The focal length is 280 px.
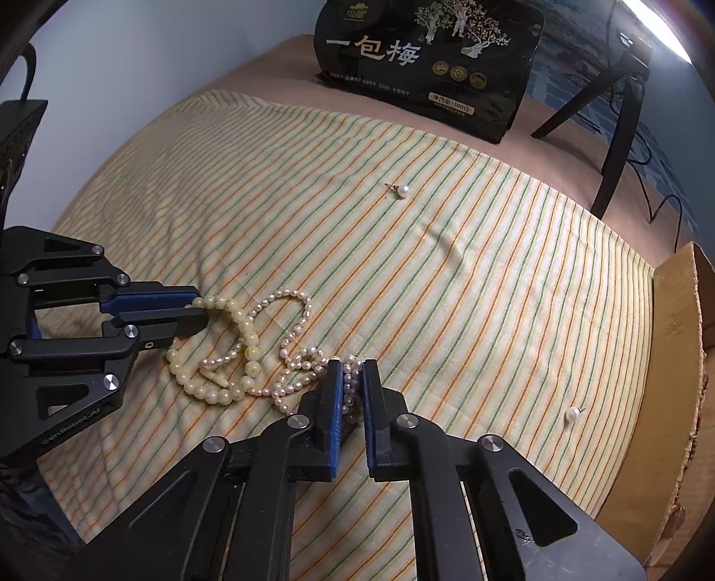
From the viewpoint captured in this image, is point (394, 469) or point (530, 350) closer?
point (394, 469)

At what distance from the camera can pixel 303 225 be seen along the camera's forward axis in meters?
0.162

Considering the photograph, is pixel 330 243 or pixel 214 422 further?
pixel 330 243

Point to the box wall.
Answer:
[670, 357]

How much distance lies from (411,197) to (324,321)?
100mm

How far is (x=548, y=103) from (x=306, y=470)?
0.588m

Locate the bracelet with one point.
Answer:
[241,330]

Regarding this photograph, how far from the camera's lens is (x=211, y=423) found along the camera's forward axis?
0.116 meters

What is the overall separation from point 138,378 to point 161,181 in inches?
6.88

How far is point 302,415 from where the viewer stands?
0.081 meters

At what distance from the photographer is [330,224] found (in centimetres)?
16.2

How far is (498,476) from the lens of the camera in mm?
51

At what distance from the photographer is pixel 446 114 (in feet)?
0.701

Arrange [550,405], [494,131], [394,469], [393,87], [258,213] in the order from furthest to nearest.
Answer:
[393,87] > [494,131] > [258,213] > [550,405] > [394,469]

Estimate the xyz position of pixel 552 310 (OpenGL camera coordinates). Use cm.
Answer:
(12.1, -0.8, -13.3)

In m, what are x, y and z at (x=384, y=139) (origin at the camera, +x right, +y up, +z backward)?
(0.027, 0.128, -0.197)

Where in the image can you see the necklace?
(294, 371)

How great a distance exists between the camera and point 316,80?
26.6 centimetres

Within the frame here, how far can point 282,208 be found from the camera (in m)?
0.168

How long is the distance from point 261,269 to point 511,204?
0.573ft

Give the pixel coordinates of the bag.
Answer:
(428, 53)
